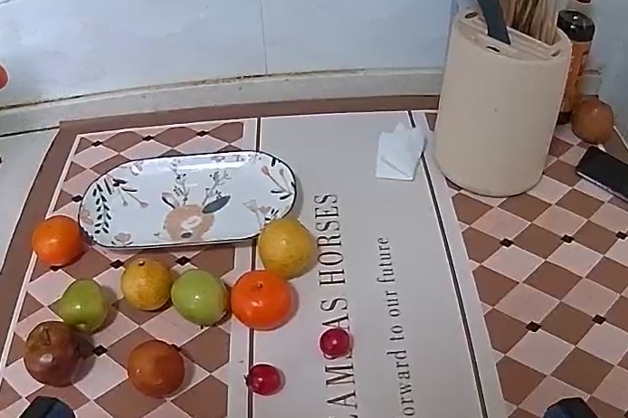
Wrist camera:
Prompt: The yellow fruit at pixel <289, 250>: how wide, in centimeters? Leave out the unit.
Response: 6.1

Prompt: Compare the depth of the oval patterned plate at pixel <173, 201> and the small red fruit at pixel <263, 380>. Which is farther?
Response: oval patterned plate

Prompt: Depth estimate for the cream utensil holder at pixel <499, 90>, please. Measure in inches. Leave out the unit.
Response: 22.8

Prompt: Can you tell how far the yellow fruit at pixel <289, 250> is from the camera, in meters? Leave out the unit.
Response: 0.589

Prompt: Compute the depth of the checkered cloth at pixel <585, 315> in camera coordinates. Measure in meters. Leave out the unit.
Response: 0.568

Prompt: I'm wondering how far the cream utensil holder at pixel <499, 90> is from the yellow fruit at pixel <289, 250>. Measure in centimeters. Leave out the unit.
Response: 29.2

